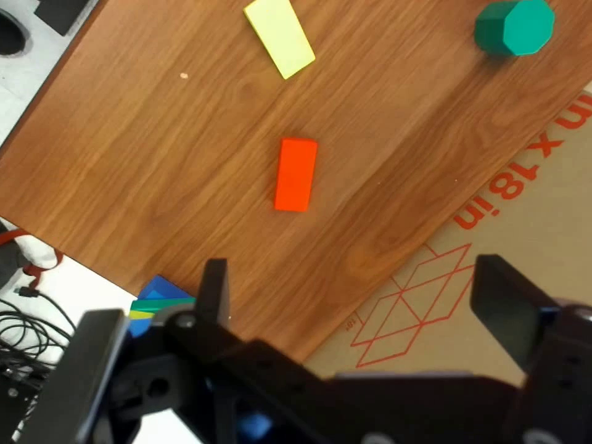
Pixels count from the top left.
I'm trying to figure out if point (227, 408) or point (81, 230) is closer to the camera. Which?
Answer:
Point (227, 408).
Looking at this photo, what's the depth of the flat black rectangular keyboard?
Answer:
The camera can't see the flat black rectangular keyboard from here.
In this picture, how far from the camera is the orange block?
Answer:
Approx. 38.2 centimeters.
